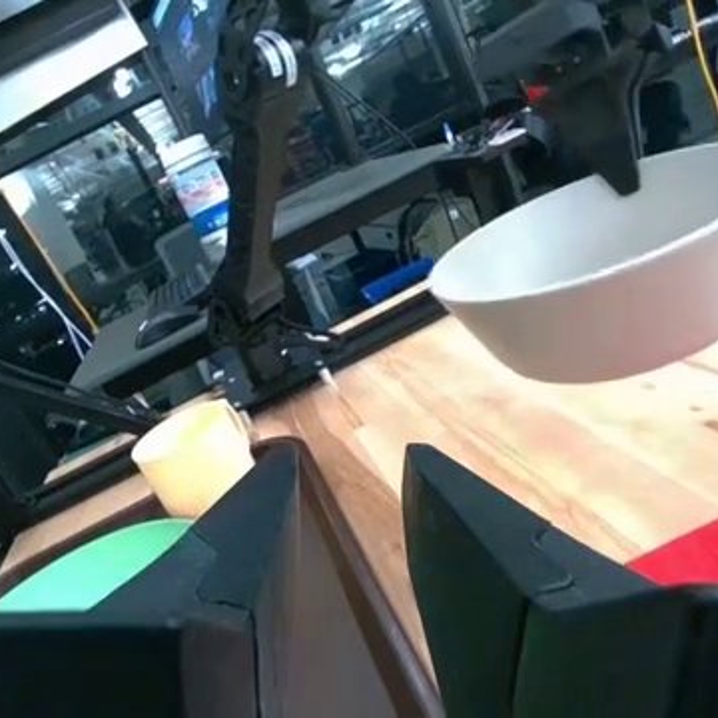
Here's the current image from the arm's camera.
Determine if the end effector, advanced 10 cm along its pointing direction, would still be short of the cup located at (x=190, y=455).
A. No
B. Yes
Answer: B. Yes
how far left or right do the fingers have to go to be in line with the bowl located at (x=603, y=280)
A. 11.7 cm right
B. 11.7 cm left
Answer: A. 11.7 cm right
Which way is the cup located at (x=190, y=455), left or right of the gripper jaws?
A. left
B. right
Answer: A. left
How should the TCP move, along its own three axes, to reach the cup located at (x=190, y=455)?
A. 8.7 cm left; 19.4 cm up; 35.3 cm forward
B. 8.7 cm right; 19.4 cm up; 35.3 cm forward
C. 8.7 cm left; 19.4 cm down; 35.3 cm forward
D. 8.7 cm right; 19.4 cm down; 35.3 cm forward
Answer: C. 8.7 cm left; 19.4 cm down; 35.3 cm forward
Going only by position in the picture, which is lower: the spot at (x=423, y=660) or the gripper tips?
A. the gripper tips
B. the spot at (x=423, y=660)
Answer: B. the spot at (x=423, y=660)
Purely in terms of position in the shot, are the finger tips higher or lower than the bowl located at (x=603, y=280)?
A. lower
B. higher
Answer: A. lower
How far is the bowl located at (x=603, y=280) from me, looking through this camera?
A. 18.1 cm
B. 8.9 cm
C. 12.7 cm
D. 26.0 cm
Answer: D. 26.0 cm
